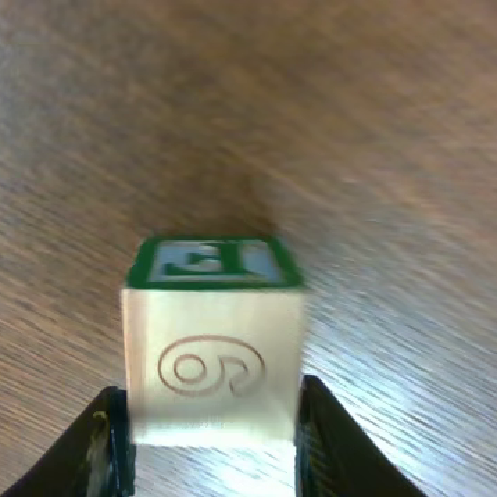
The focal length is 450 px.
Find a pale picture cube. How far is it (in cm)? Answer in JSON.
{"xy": [213, 293], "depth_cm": 7.3}
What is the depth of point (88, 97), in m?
0.092
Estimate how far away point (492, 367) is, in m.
0.109
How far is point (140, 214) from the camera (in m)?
0.100
